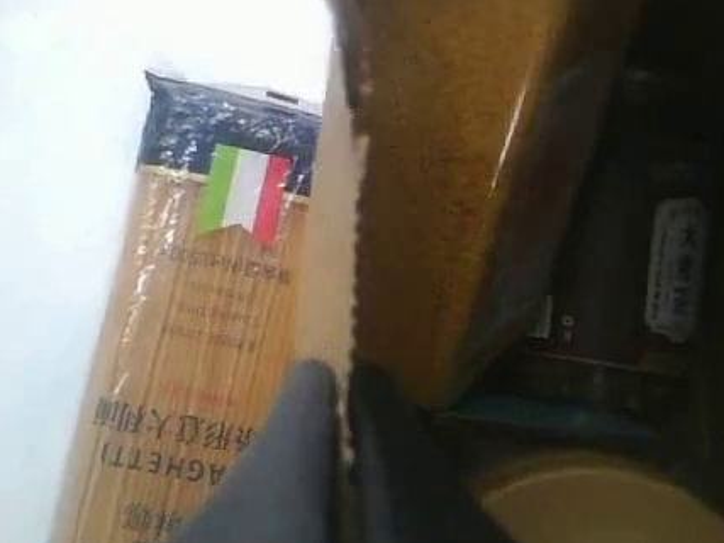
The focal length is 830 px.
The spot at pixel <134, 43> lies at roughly 357 millimetres from the camera.
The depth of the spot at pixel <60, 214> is 350 millimetres.
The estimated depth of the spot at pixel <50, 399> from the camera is 345 millimetres.
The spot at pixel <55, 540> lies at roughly 335 millimetres from the camera.
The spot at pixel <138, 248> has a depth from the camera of 327 millimetres.
